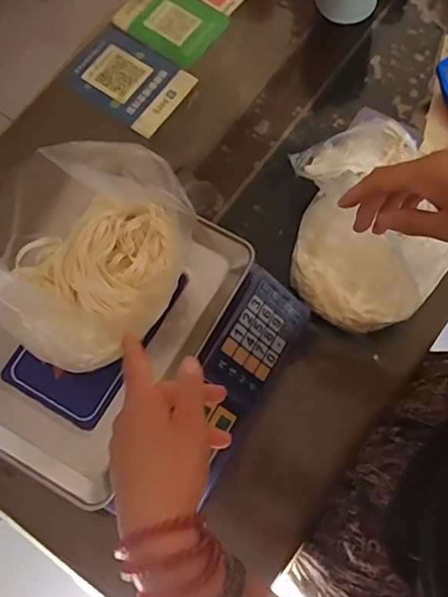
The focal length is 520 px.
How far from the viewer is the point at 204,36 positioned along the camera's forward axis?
85.6cm

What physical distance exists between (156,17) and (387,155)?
442mm

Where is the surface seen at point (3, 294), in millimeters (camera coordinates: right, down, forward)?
(-161, -2, 394)

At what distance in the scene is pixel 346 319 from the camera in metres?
0.655

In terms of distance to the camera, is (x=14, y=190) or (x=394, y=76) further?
(x=394, y=76)

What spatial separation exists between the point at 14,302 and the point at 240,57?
2.055 feet

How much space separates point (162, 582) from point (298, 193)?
0.594 meters

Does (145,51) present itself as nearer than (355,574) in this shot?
No

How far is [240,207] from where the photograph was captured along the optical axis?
75.0 cm

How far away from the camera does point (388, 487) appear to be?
0.426m

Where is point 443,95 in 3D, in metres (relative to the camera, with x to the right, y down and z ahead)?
(0.321, -0.294, 0.771)

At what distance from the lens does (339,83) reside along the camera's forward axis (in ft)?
3.196

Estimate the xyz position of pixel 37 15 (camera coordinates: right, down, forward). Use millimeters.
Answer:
(-621, -945, 1874)

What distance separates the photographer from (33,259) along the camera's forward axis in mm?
550

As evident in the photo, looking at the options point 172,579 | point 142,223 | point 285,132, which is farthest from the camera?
point 285,132

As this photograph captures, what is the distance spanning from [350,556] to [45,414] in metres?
0.342

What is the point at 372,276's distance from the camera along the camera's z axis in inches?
25.96

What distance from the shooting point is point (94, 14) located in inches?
75.30

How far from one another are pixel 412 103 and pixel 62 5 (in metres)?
1.545

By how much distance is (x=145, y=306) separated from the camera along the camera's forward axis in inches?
19.52

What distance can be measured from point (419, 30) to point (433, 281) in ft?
1.477

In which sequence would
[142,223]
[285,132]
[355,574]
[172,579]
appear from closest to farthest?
[172,579] < [355,574] < [142,223] < [285,132]

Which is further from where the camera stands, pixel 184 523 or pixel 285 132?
pixel 285 132
